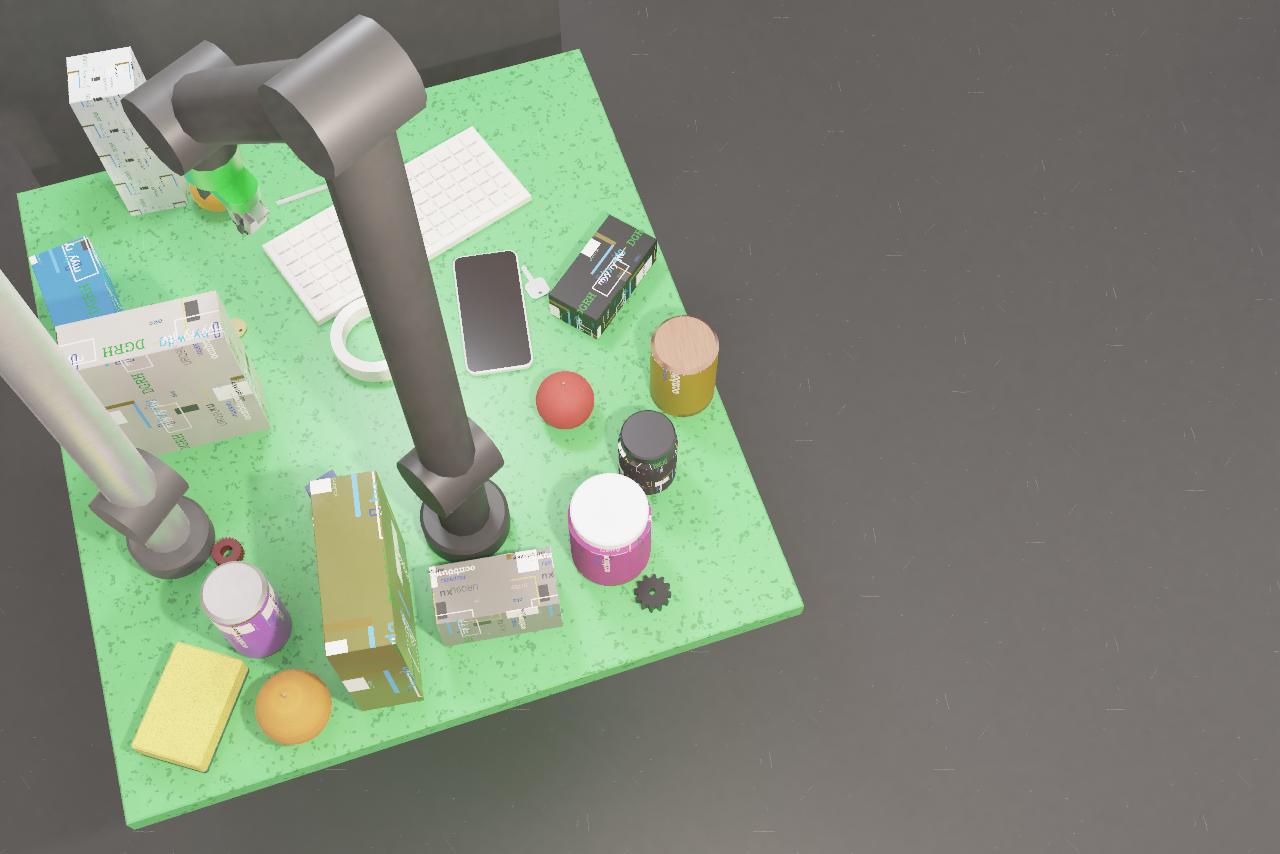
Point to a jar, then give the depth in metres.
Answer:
[610,529], 1.442 metres

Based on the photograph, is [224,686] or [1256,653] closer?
[224,686]

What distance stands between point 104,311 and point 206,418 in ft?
0.587

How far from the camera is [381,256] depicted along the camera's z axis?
104.4 cm

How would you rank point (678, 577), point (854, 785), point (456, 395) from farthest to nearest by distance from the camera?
1. point (854, 785)
2. point (678, 577)
3. point (456, 395)

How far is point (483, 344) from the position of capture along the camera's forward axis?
1660 millimetres

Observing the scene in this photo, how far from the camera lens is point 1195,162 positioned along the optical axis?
2614mm

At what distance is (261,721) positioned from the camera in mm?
1421

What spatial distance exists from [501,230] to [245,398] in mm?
382

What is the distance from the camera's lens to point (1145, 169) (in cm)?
260.7

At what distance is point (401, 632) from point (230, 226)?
0.635 m

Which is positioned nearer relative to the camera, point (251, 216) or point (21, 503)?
point (251, 216)

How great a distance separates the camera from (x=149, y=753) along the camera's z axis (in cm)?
143.2

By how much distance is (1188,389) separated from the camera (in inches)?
94.83

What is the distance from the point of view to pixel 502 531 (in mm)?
1533

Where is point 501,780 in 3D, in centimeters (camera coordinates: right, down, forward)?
(-20.5, 52.2, 211.9)

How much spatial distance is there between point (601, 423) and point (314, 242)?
416mm

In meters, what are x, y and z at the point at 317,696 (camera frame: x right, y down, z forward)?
(-0.321, 0.268, 1.426)
